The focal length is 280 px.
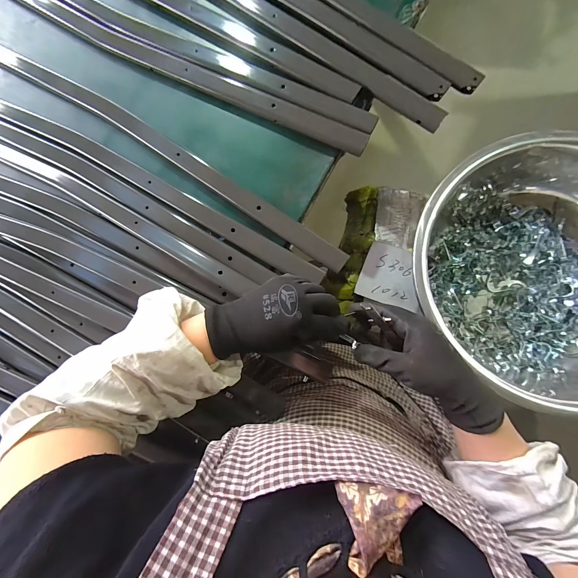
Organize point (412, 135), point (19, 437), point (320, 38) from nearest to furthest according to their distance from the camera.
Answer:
point (19, 437) → point (320, 38) → point (412, 135)

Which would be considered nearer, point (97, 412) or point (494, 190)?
point (97, 412)

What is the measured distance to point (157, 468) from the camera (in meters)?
0.262

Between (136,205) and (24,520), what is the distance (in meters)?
0.355

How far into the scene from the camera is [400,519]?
0.172 meters

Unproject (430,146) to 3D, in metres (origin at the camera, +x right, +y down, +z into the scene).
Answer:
(0.560, -0.567, 1.199)

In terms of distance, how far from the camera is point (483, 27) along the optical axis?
1207 mm

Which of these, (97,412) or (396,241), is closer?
(97,412)

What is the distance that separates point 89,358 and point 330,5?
1.872ft

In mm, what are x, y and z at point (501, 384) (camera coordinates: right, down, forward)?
(267, 122, 370)

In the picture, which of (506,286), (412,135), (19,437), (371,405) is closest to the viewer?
(19,437)

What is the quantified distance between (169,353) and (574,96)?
200.7cm

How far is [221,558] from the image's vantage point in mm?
159

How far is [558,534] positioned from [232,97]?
0.617 metres

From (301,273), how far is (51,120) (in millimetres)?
459

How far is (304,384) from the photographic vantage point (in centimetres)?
41.9

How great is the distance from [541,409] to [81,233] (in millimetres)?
651

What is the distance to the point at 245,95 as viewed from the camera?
415 millimetres

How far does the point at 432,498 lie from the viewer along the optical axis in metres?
0.201

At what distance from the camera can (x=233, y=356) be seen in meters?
0.337

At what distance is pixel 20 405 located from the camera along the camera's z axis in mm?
225

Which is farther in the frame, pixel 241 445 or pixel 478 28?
pixel 478 28

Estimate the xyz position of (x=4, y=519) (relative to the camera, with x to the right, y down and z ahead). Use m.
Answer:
(-0.190, 0.155, 0.171)
